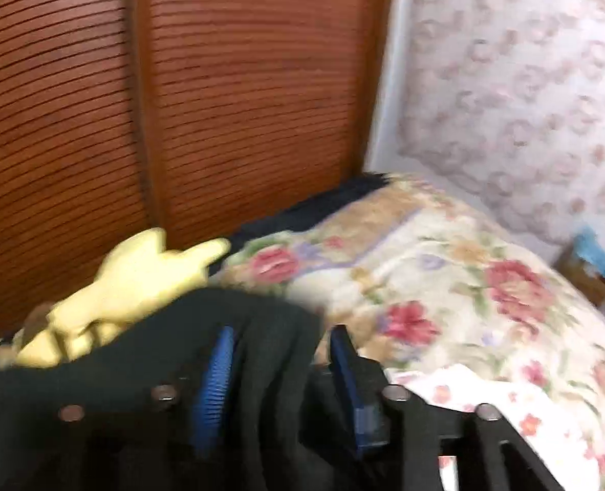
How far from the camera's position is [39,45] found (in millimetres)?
331

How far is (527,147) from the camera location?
127.0 cm

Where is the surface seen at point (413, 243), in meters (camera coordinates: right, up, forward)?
(0.320, 0.008, 0.897)

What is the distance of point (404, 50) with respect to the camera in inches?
61.76

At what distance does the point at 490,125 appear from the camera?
4.551 feet

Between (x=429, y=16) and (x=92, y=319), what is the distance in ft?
6.409

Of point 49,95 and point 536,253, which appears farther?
point 536,253

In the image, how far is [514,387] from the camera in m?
0.558

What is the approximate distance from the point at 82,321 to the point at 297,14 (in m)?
0.788

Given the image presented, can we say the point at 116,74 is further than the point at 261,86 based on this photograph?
No

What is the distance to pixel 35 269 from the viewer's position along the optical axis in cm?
53.6

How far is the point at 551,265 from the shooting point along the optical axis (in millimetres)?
1329

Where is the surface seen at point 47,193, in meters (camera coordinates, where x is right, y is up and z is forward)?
(-0.501, 0.111, 0.493)

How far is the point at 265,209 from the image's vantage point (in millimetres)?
958

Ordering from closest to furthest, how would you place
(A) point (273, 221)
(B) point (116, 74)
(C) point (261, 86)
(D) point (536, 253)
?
1. (B) point (116, 74)
2. (C) point (261, 86)
3. (A) point (273, 221)
4. (D) point (536, 253)

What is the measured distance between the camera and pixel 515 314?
2.432ft

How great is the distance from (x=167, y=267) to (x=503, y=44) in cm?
172.6

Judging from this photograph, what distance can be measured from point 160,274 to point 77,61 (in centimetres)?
42.6

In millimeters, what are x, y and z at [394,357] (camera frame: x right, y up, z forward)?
(188, -222, 607)

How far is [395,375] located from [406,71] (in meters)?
1.702

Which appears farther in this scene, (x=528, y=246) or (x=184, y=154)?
(x=528, y=246)

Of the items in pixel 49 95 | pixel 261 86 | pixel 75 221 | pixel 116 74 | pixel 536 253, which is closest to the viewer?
pixel 49 95

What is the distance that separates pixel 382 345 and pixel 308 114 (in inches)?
24.92
